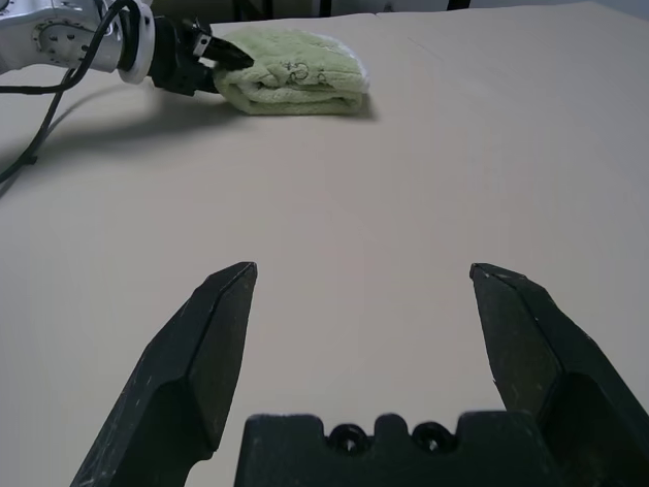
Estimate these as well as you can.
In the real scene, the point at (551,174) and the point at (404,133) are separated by 154mm, point to point.
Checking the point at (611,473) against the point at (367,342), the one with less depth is the point at (611,473).
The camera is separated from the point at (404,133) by 440mm.
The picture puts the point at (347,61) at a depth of 460mm.
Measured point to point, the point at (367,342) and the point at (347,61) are 341mm apart.
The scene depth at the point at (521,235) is 336mm.
